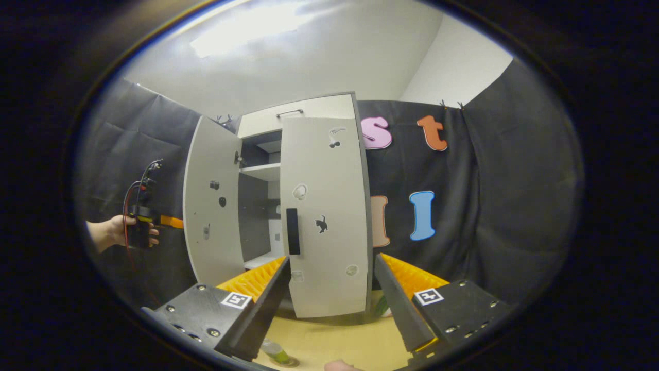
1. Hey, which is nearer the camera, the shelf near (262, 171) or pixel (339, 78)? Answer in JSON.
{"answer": "shelf near (262, 171)"}
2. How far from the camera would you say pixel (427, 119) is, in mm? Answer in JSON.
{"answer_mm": 845}
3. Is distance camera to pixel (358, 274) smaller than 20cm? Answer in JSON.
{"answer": false}
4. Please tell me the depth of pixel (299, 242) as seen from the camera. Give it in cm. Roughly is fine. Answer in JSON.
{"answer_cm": 49}
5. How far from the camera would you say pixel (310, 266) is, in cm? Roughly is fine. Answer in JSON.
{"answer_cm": 47}
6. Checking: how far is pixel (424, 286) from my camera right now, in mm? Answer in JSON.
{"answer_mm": 82}
